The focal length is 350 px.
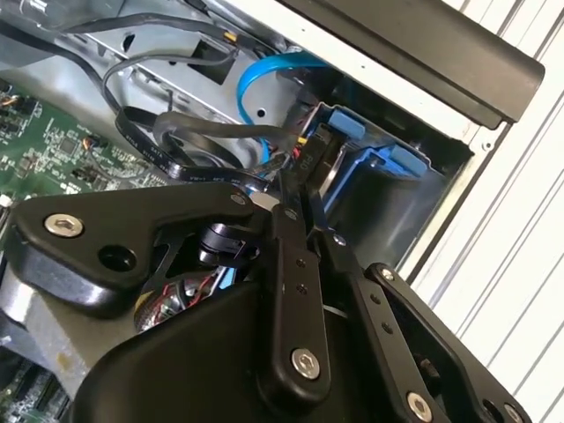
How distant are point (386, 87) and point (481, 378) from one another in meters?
0.106

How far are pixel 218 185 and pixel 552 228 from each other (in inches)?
13.18

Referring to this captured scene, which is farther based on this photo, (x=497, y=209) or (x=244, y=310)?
(x=497, y=209)

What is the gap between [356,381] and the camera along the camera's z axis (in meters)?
0.075

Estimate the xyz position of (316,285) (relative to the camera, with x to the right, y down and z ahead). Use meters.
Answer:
(0.009, 0.019, 0.090)

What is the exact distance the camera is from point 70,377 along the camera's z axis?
0.207 ft

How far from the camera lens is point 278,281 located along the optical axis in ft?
0.276

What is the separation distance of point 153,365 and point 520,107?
158 mm

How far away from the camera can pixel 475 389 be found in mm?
80

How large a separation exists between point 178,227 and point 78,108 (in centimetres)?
27.1

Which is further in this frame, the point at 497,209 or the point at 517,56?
the point at 497,209

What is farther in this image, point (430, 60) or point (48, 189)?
point (48, 189)

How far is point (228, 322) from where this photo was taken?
0.076 m

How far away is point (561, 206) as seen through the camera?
0.311 m

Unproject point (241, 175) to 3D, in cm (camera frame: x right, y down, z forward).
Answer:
(-1.8, -1.5, 15.6)

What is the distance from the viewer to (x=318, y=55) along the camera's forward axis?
138mm

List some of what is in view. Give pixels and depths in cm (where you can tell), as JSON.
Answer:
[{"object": "blue carrier", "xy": [371, 163], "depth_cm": 18.6}, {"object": "blue flat cable", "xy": [249, 77]}, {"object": "black wire connector", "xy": [306, 157]}]

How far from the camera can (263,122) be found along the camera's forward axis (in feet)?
0.688
